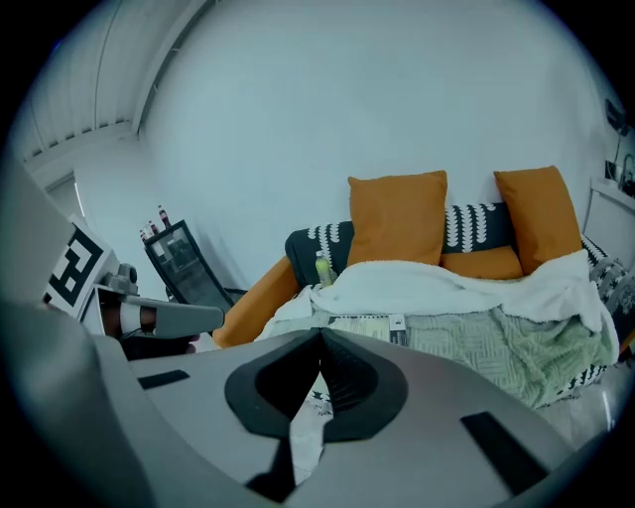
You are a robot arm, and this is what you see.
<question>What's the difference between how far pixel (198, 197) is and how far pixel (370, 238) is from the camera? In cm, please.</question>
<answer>63.9</answer>
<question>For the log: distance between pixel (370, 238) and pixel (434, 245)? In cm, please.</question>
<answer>21.7</answer>
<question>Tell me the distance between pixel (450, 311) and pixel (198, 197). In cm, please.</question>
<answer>188.0</answer>
